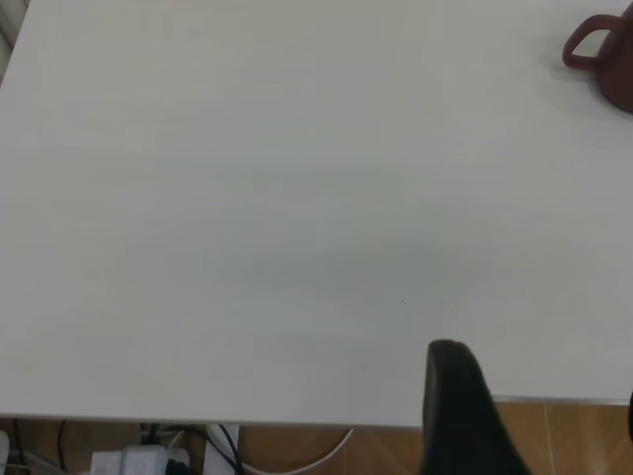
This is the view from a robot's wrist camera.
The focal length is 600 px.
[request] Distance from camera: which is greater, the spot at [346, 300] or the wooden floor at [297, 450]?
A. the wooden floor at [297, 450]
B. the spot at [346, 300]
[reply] A. the wooden floor at [297, 450]
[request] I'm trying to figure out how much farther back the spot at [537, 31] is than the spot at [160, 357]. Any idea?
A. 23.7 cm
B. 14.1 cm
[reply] B. 14.1 cm
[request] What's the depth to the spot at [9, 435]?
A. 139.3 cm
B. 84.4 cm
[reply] A. 139.3 cm
